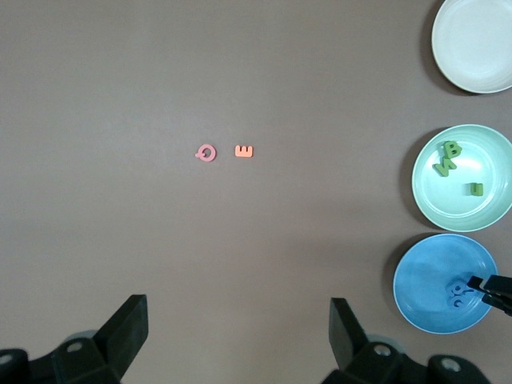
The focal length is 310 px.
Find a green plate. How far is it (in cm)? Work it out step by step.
Position in the image: (445, 200)
Edge pixels: (462, 125), (462, 231)
Apparent size = 231 − 125 = 106 px
Physical size ≈ 19.8 cm
Distance from the camera = focal length × physical size / apparent size = 310 × 19.8 / 106 = 57.9 cm
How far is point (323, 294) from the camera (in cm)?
61.6
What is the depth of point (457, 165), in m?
0.584
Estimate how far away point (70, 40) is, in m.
0.579
